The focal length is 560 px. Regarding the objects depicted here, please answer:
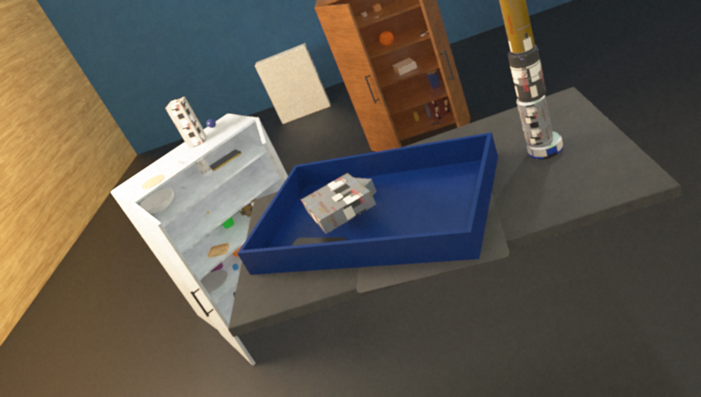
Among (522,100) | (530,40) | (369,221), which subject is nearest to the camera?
(530,40)

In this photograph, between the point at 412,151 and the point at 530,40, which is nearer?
the point at 530,40

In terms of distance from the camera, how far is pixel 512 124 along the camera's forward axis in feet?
5.252

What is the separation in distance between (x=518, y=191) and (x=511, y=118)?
369 mm

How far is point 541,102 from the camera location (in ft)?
4.382

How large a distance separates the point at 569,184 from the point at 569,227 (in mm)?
132

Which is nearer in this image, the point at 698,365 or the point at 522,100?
the point at 522,100

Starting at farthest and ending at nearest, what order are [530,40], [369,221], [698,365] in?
[698,365] → [369,221] → [530,40]

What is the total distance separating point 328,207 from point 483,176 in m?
0.383

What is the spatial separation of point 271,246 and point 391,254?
408mm

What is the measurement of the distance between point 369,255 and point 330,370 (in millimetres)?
1006

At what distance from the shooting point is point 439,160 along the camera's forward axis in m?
1.541

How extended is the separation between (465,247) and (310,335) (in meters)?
1.308

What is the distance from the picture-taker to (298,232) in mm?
1535

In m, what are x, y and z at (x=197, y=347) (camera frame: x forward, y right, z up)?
(2.541, -0.691, -0.673)

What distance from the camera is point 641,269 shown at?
6.543ft

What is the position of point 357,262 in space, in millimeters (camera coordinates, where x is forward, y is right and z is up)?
(1310, 16, -149)

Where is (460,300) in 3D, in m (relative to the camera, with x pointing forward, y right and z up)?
(2.189, 0.425, -0.397)

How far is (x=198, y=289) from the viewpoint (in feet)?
6.940

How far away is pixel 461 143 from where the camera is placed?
4.880 ft

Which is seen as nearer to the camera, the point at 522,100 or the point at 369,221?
the point at 522,100

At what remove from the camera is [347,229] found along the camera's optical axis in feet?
4.794

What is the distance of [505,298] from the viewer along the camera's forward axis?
83.11 inches
